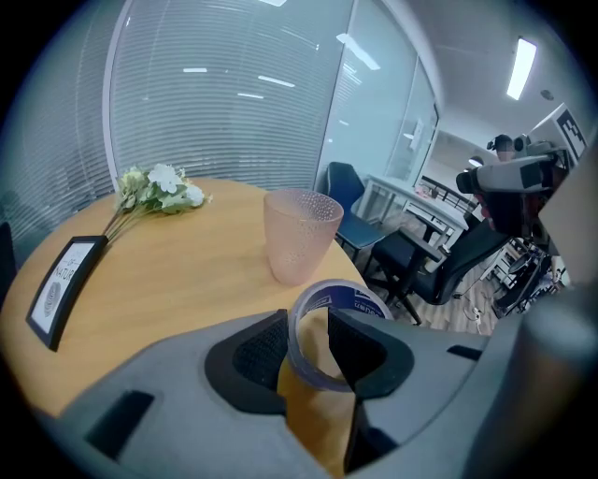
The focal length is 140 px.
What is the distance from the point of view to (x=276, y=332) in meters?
0.086

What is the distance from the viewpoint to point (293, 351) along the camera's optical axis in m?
0.094

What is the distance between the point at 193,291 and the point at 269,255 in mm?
101

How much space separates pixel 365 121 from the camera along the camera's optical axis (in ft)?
2.761

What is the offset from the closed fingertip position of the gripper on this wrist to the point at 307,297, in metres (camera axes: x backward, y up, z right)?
(-0.013, 0.001, -0.003)

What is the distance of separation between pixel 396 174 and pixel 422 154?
4.213 ft

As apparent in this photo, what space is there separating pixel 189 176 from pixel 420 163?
339.2 cm

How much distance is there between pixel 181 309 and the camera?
0.380ft

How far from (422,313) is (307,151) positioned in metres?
1.526

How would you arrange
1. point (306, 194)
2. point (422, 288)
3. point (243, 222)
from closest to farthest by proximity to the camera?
point (306, 194) < point (243, 222) < point (422, 288)

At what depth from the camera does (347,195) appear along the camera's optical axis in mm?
1024

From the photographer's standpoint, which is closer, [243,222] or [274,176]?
[243,222]

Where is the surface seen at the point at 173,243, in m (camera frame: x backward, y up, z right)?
(-0.182, -0.006, -0.210)

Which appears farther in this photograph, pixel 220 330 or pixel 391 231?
pixel 391 231

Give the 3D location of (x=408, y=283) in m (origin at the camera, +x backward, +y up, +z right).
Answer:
(-0.610, -0.227, 0.547)

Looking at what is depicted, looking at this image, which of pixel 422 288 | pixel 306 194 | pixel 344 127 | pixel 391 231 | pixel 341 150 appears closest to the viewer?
pixel 306 194

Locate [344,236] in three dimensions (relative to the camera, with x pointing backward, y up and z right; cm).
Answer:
(-88.8, 2.4, 27.0)

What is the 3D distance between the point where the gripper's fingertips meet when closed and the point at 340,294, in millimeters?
38

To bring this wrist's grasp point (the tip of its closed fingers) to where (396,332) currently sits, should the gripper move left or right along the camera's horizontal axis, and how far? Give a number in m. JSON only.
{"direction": "right", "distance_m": 0.040}

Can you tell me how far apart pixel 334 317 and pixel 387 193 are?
86.49 inches

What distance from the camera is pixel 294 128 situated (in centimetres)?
64.9

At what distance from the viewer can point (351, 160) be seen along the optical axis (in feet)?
3.295

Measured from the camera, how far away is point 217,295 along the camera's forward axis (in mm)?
141

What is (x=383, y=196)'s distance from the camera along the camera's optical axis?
1.754m

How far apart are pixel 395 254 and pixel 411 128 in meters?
1.818

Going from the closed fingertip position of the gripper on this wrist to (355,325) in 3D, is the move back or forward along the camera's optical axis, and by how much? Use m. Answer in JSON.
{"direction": "back", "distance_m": 0.035}

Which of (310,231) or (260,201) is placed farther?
(260,201)
